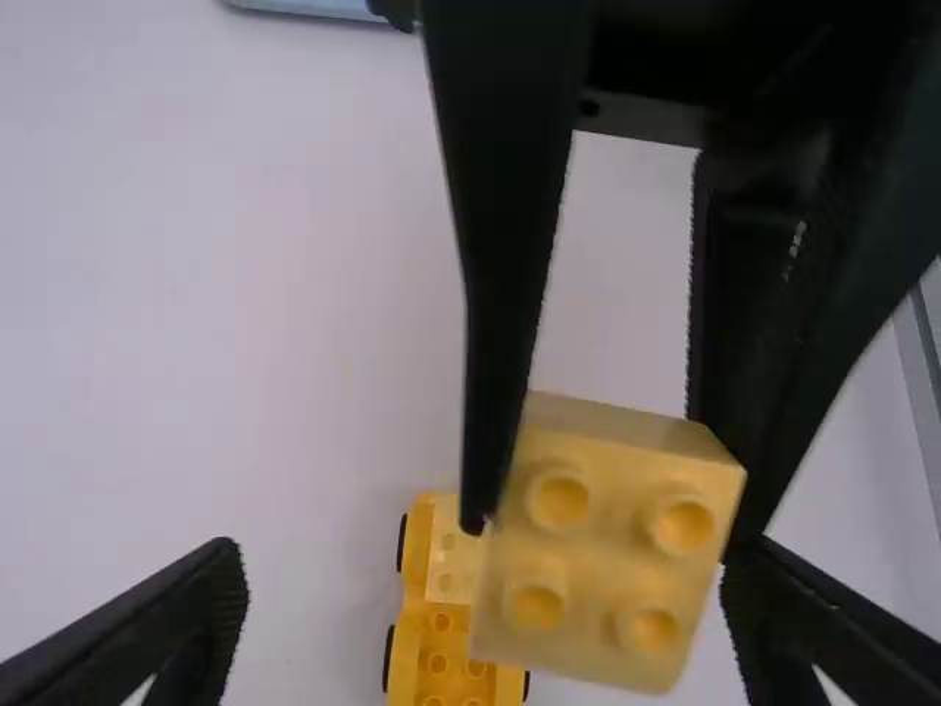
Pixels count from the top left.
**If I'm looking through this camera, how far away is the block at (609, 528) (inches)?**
3.0

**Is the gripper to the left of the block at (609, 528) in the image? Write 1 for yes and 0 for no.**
1

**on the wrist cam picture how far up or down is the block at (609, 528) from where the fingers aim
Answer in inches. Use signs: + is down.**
-0.8

